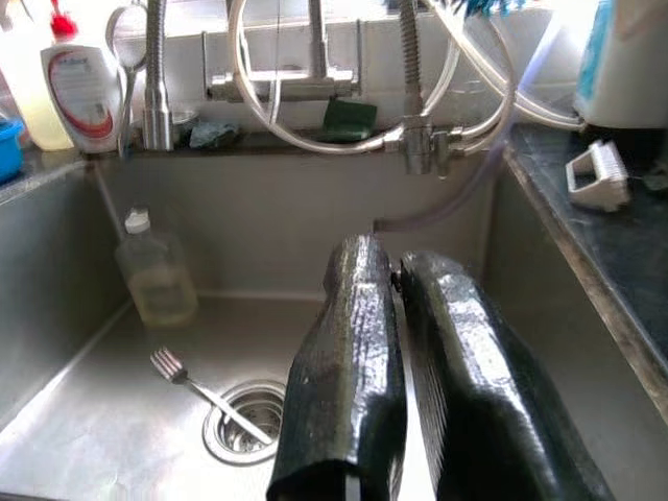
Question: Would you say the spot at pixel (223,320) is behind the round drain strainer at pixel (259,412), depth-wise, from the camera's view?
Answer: yes

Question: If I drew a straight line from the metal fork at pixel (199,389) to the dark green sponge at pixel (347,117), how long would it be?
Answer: 14.7 inches

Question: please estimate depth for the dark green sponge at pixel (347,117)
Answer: 20.5 inches

